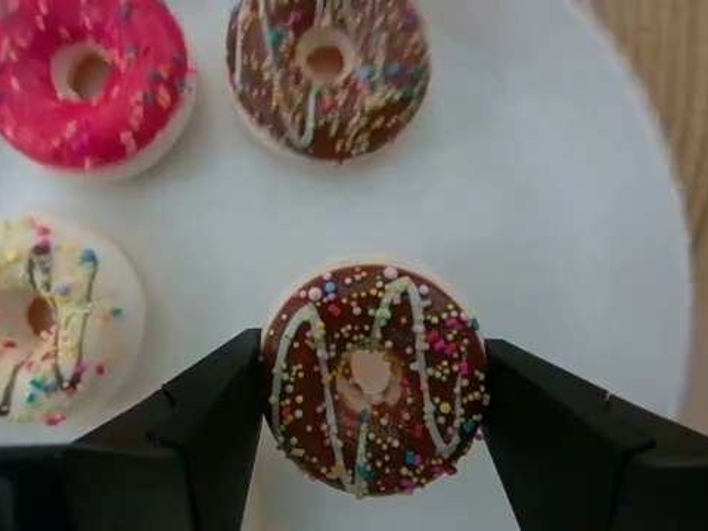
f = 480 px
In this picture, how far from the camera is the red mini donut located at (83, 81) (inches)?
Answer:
The depth is 4 in.
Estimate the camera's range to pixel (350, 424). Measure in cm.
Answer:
It's roughly 9 cm from the lens.
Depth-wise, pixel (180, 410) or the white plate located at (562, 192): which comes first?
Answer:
Going with pixel (180, 410).
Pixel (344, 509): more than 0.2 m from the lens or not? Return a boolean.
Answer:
false
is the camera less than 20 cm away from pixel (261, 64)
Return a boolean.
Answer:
true
